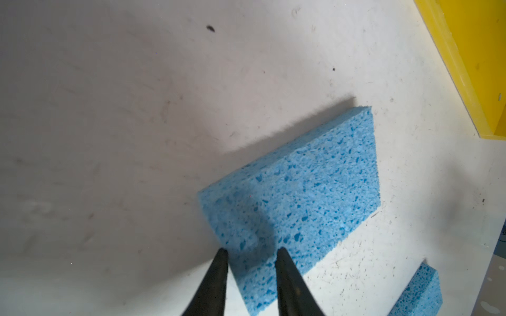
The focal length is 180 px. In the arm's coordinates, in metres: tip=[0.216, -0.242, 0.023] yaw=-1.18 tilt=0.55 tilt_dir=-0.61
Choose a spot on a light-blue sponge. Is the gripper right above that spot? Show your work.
Light-blue sponge: at (297, 199)
Where the gripper would land: (252, 254)
Error right in the picture ≈ 0.027 m
Error up in the picture ≈ 0.024 m
Picture right, in the arm's axes = (cos(yaw), sin(yaw)) = (cos(-1.18), sin(-1.18)) = (0.381, -0.925)
Picture up, in the arm's axes = (-sin(yaw), cos(yaw)) = (0.925, 0.381)
Move = error right · picture right + error up · picture up = 0.027 · (0.381, -0.925) + 0.024 · (0.925, 0.381) = (0.032, -0.016) m
New position = tip + move = (0.216, -0.242) + (0.032, -0.016) = (0.248, -0.258) m
Distance to move = √(0.032² + (-0.016)²) = 0.036 m
Lined up (within 0.02 m)? 0.036 ≥ 0.02, so no
